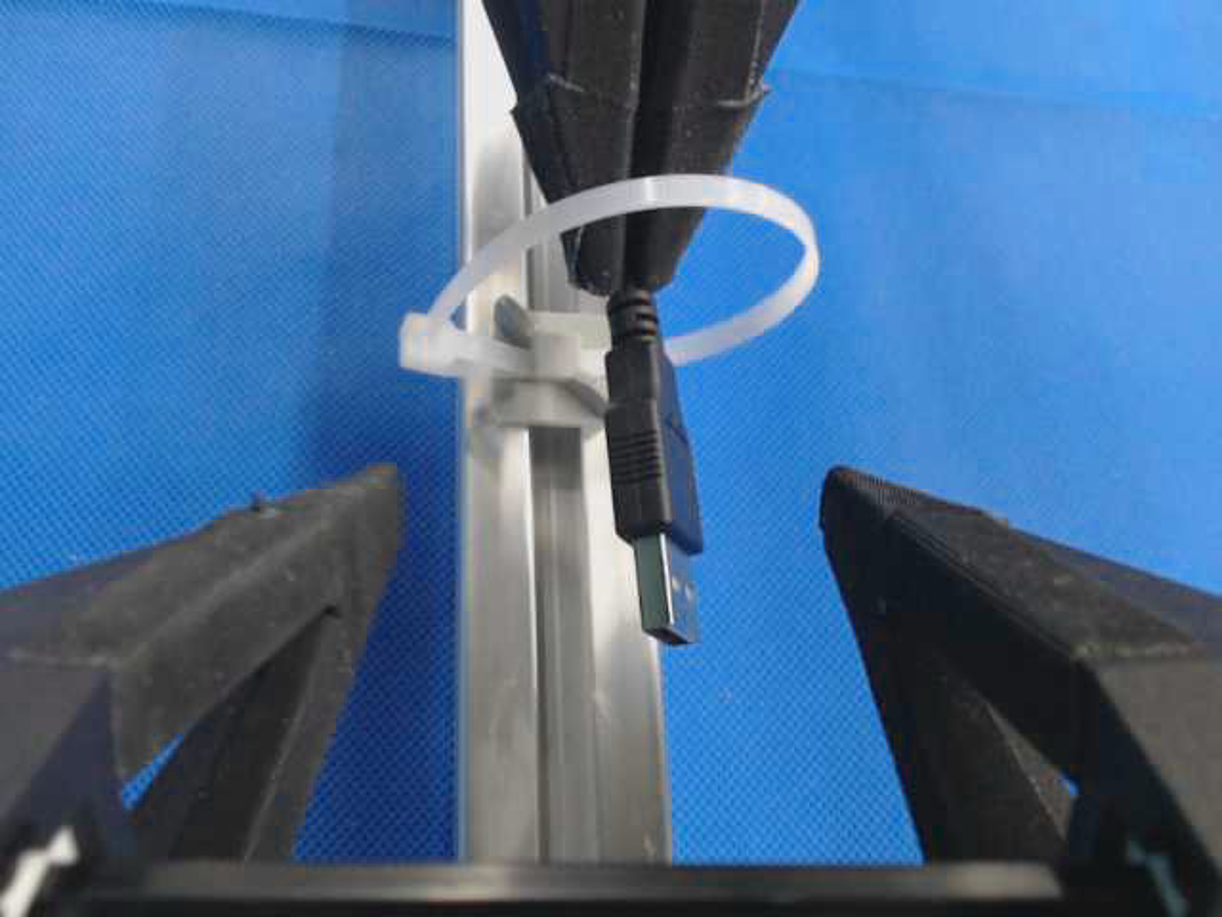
Tip to tip, the dark USB-style plug at (x=655, y=497) measures about 4.7 centimetres.
Along the camera's viewing axis, the dark USB-style plug at (x=655, y=497) is 14.5 centimetres out.
